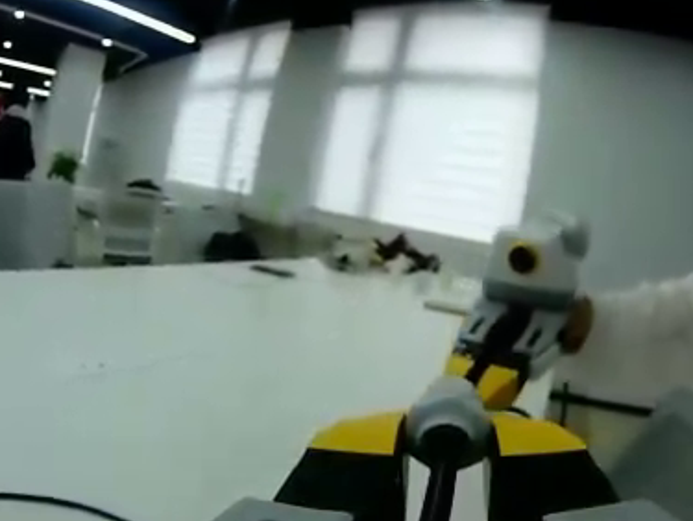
Q1. Less than 17 cm from the camera: is that where the gland at (449, 422) is? Reply YES or NO.
A1. YES

Q2. what is distance of point (198, 181) to the camera
I need it in cm.
A2. 377 cm

Q3. Give the 3D distance separating the gland at (449, 422) and point (413, 172). I need it in cm.
A3. 264 cm

Q4. How much farther from the viewer is point (413, 172) than point (224, 228) in cm?
A4. 72 cm

